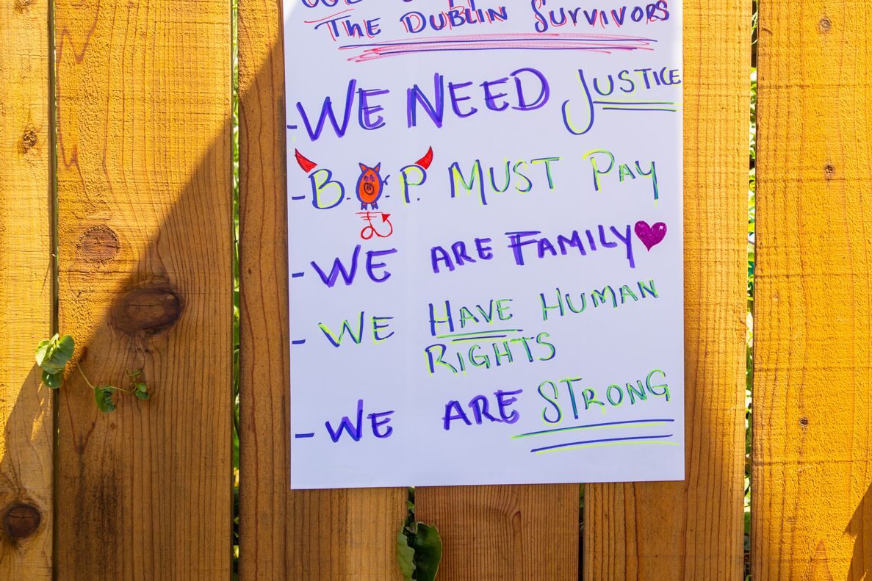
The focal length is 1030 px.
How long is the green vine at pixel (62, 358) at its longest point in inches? 4.1
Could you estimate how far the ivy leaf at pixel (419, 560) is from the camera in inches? 35.5
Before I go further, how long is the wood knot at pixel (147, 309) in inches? 2.5
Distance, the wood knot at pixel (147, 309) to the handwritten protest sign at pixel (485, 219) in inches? 11.9
